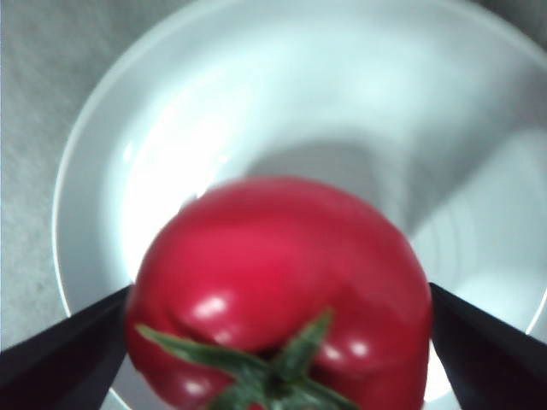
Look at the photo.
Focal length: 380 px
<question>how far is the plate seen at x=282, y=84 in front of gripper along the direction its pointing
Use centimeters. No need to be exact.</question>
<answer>Around 3 centimeters.</answer>
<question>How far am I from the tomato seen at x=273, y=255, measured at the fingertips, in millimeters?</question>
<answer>Around 47 millimeters.</answer>
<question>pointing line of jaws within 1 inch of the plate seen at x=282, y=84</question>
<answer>No.</answer>
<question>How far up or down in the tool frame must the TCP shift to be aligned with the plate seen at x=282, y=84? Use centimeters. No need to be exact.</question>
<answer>Up 6 centimeters.</answer>
